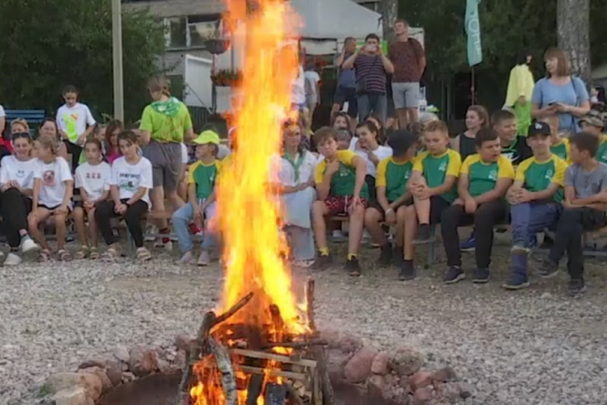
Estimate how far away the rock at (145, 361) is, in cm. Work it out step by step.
Edge pixels: (140, 345), (140, 376)
Real size ≈ 16.7 cm
Size in the image = 376 − 345 = 31 px
Focal length ≈ 1010 px
Depth = focal length × real size ÷ size in the image = 1010 × 16.7 ÷ 31 = 544.1 cm
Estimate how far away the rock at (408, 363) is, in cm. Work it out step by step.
Edge pixels: (390, 362), (423, 362)
Real size ≈ 18.1 cm
Size in the image = 423 − 390 = 33 px
Depth = focal length × real size ÷ size in the image = 1010 × 18.1 ÷ 33 = 554.0 cm
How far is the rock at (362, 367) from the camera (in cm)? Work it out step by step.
Edge pixels: (362, 347), (362, 381)
Real size ≈ 18.2 cm
Size in the image = 381 − 347 = 34 px
Depth = focal length × real size ÷ size in the image = 1010 × 18.2 ÷ 34 = 540.6 cm
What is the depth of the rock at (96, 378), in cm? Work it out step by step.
Edge pixels: (87, 367), (109, 389)
Real size ≈ 16.1 cm
Size in the image = √((109 − 87)² + (389 − 367)²) = 31 px
Depth = focal length × real size ÷ size in the image = 1010 × 16.1 ÷ 31 = 524.5 cm
